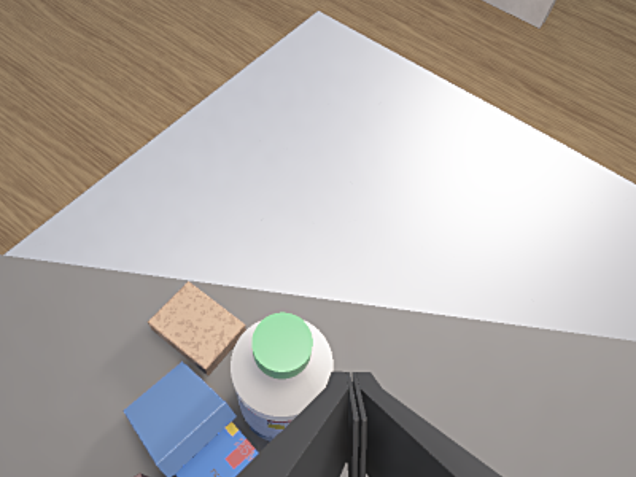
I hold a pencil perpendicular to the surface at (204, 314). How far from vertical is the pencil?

0 deg

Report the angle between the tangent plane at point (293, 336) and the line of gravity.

90 deg

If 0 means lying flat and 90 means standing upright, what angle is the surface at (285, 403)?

58 deg

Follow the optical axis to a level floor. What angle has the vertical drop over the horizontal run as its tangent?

59 deg

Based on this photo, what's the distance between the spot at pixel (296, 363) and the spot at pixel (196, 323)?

0.137 metres

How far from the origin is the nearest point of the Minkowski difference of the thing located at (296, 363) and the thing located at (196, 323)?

0.022 metres

